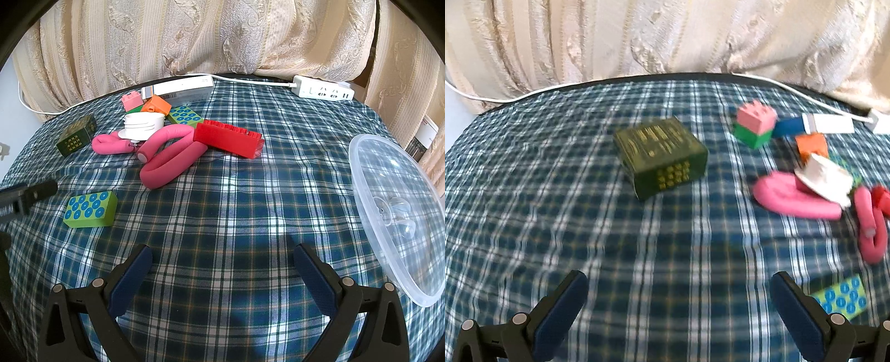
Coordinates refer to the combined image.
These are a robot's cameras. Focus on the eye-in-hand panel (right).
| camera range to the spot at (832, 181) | 14 cm |
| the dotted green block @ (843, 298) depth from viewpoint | 9 cm |
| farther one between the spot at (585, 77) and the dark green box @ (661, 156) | the spot at (585, 77) |
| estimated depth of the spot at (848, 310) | 9 cm |
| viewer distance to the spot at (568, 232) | 16 cm |
